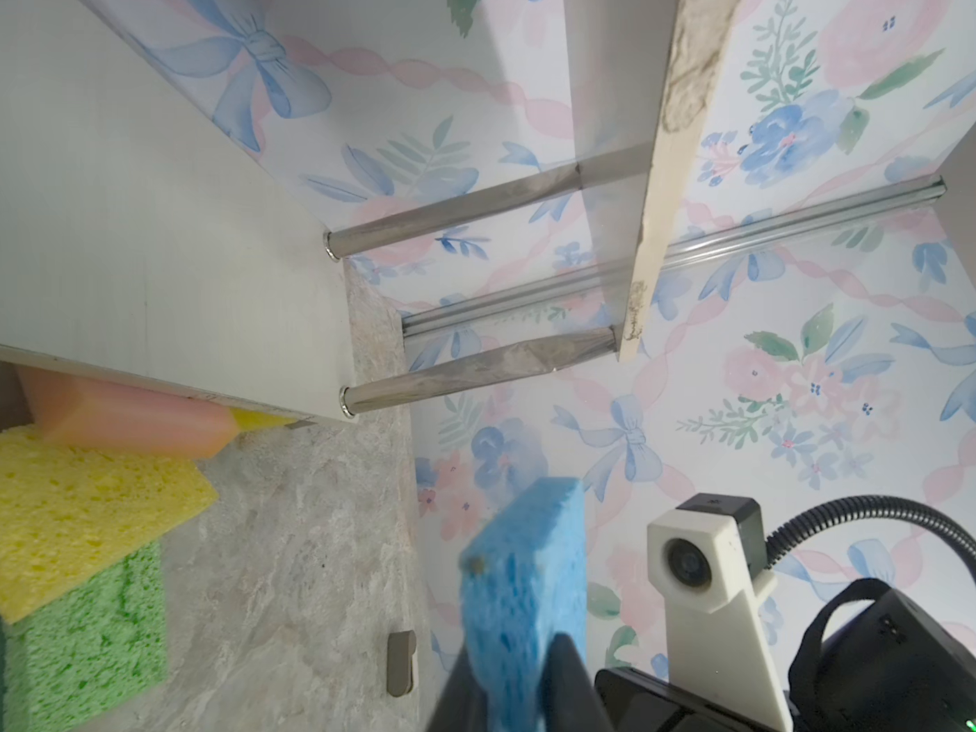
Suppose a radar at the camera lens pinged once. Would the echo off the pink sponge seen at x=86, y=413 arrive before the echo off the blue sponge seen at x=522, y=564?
no

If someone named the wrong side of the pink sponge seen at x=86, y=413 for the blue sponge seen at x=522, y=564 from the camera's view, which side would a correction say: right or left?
right

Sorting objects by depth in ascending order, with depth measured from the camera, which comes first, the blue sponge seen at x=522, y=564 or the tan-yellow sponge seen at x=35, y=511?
the blue sponge

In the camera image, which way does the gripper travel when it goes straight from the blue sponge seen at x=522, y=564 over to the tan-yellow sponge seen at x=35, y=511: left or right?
left

